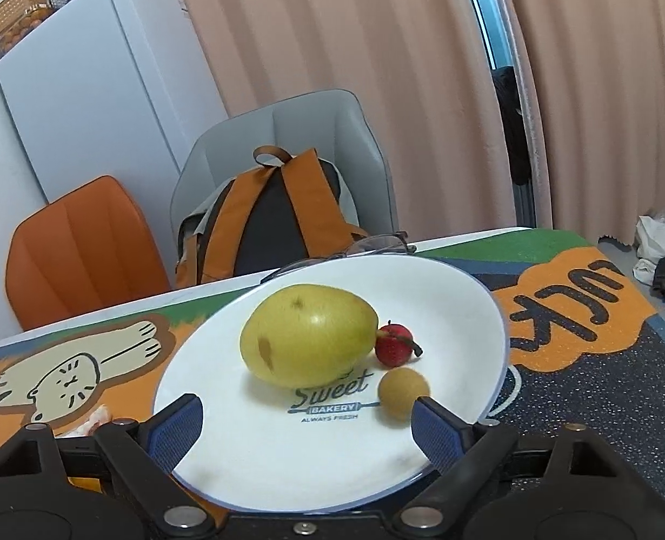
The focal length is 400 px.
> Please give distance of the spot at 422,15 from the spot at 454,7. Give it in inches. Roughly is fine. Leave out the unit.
5
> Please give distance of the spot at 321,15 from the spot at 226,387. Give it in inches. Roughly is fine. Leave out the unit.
52
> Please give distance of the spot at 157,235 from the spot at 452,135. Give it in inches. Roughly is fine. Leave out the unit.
40
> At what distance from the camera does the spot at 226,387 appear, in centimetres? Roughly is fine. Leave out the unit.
25
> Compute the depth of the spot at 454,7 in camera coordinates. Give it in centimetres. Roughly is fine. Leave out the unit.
111
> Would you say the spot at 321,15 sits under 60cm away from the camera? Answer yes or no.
no
